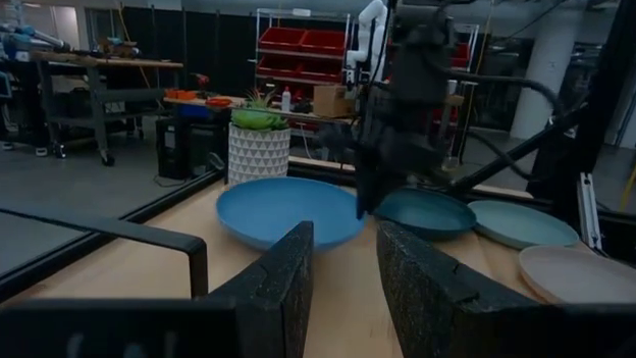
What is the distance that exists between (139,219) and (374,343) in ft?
1.286

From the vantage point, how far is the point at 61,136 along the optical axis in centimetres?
364.4

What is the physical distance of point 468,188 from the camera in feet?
2.296

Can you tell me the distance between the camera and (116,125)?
13.333 ft

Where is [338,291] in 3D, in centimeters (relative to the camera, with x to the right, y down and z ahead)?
(2.5, 13.4, 39.4)

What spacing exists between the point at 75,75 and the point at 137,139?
3.370 ft

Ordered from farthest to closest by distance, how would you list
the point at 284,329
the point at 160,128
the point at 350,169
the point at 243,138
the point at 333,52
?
the point at 333,52 → the point at 160,128 → the point at 350,169 → the point at 243,138 → the point at 284,329

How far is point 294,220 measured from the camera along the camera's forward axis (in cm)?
48.4

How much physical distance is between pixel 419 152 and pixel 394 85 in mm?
83

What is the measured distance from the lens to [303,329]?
83 millimetres

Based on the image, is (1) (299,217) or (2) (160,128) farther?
(2) (160,128)

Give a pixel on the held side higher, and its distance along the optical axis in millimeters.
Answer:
(288, 209), 506 millimeters

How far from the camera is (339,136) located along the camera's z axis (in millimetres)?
406

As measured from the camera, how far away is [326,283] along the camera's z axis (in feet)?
1.338

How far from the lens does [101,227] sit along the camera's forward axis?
0.471 feet

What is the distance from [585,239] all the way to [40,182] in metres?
3.673

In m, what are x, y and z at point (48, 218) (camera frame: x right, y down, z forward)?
(-0.130, 0.019, 0.159)

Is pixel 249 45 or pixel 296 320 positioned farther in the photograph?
pixel 249 45
